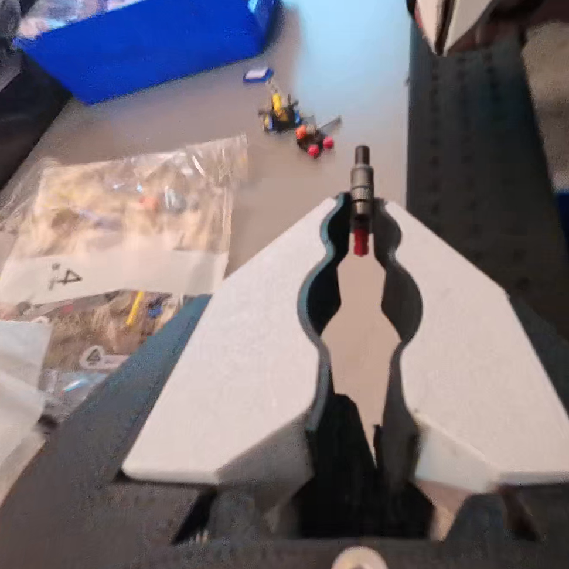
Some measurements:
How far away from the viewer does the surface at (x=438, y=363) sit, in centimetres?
7.7
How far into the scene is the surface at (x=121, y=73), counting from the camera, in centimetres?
62.8
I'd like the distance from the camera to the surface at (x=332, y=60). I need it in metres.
0.507
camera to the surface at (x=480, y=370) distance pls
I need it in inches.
2.9
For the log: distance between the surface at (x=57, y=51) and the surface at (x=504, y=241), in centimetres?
58.4
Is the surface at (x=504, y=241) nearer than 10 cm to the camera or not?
no
